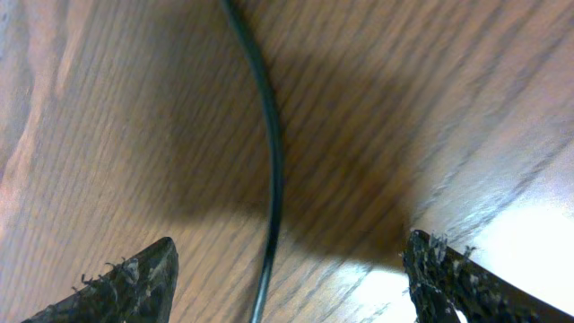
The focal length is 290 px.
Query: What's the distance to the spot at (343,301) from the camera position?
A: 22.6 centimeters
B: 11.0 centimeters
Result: B
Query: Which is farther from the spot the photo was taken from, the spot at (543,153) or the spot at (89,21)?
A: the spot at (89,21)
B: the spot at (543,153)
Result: A
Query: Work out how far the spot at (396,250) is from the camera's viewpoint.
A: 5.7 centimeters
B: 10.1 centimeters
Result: B
